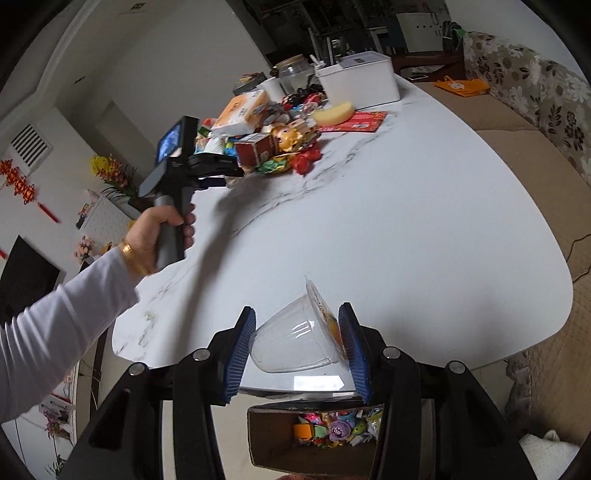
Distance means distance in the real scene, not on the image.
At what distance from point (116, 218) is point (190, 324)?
272.9cm

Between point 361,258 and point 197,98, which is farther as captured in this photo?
point 197,98

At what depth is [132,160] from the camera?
3.036 meters

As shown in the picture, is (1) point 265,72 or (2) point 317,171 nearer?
(2) point 317,171

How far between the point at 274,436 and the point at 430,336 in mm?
666

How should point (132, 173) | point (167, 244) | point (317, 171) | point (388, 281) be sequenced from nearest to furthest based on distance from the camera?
1. point (388, 281)
2. point (167, 244)
3. point (317, 171)
4. point (132, 173)

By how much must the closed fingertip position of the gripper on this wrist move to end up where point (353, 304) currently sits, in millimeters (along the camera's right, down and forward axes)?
(50, 8, 70)

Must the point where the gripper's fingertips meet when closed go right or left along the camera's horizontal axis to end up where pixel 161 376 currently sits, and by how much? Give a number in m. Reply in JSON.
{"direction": "left", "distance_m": 0.054}

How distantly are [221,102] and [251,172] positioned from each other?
307.3 centimetres

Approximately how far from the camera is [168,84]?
6.982ft

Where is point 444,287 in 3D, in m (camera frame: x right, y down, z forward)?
(0.129, 0.028, 0.168)

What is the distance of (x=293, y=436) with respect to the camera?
2.052ft

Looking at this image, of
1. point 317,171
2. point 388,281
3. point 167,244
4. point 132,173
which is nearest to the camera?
point 388,281

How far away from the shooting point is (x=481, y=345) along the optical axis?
0.127 m

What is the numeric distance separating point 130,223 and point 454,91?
3.339 meters

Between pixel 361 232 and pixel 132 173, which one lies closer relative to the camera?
pixel 361 232

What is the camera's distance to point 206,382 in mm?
67

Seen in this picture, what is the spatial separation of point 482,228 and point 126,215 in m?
3.085

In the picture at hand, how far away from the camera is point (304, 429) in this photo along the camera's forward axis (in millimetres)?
619

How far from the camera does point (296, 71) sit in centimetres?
51.3

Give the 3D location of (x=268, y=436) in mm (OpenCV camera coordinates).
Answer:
(-89, 554, 525)

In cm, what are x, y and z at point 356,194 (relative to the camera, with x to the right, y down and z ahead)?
(7.3, -7.6, 27.0)

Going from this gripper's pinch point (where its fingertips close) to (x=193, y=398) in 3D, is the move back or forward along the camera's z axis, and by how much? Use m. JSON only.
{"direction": "back", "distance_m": 0.075}

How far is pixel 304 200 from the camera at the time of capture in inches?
11.99

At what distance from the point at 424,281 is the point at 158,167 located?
318 mm

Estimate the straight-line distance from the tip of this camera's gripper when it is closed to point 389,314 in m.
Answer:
0.094

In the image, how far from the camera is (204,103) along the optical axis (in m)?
2.503
